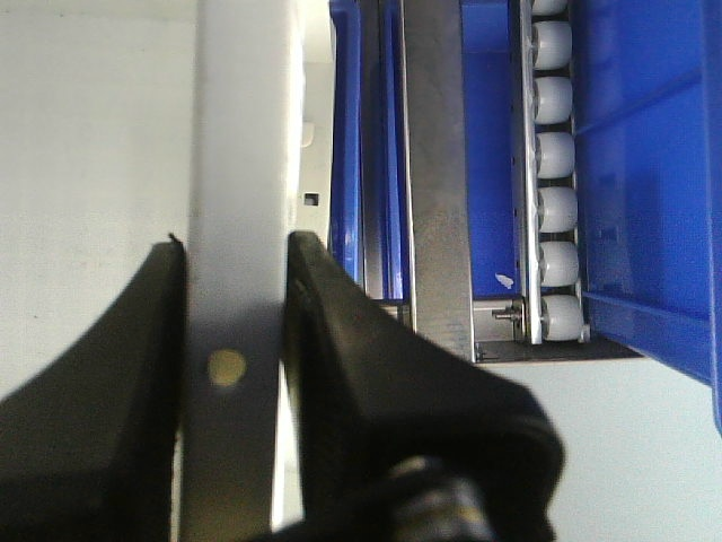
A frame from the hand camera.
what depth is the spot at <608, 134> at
0.306 m

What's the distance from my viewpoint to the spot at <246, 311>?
0.103 m

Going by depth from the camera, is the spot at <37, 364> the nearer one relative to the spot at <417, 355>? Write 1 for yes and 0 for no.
0

